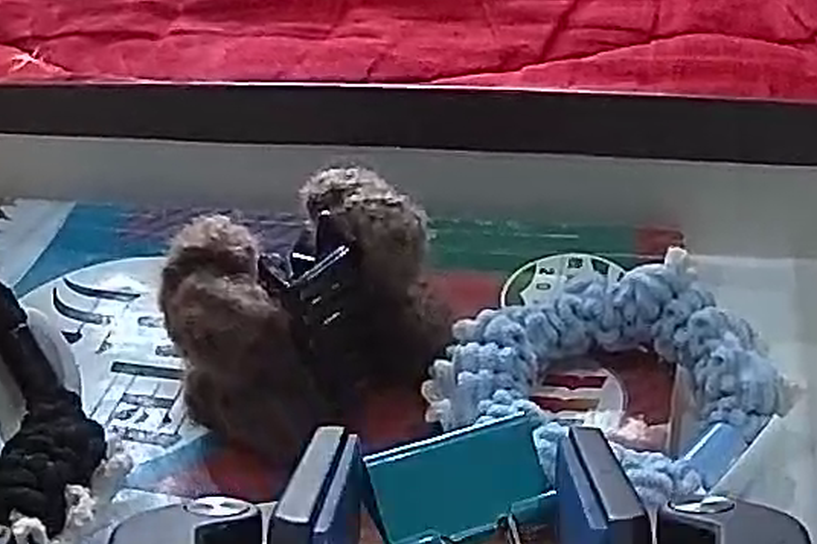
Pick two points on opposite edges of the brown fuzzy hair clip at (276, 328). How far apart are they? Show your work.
Actual size ≈ 4.6 cm
Endpoints: (186, 363), (424, 272)
Size in pixels = √((424 − 186)² + (363 − 272)²) = 255 px
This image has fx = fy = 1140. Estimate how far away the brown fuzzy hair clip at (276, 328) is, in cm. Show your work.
Distance from the camera = focal length × actual size / size in pixels = 1140 × 4.6 / 255 = 20.6 cm
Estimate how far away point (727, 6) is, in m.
0.391
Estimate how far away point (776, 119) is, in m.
0.248
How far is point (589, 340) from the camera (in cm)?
21.9
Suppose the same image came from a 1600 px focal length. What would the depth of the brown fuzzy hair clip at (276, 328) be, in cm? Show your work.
Distance from the camera = focal length × actual size / size in pixels = 1600 × 4.6 / 255 = 28.9 cm
